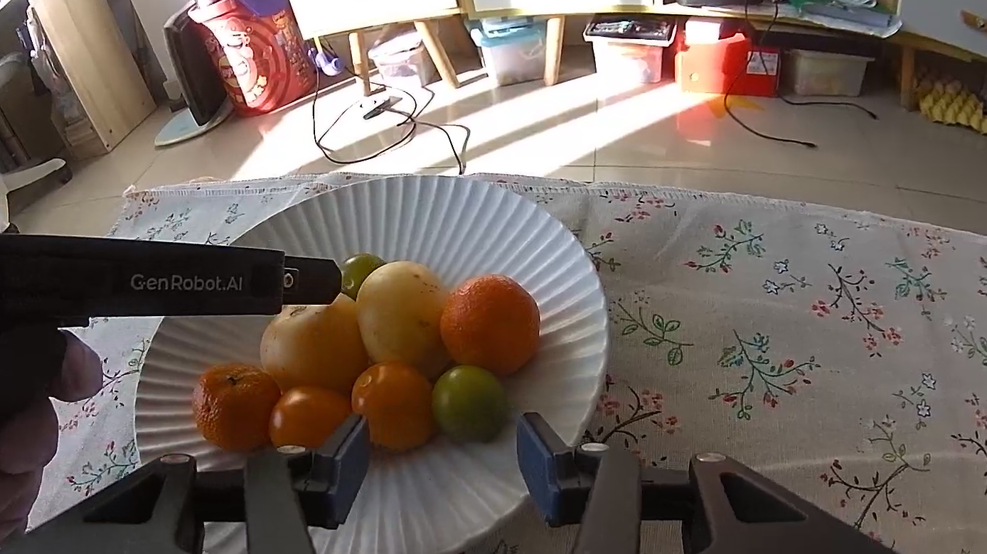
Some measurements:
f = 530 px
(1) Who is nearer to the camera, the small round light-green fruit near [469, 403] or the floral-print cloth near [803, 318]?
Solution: The small round light-green fruit
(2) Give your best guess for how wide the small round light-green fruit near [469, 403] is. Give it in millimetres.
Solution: ~27 mm
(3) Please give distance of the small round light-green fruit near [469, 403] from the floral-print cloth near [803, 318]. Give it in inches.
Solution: ~6.8 in
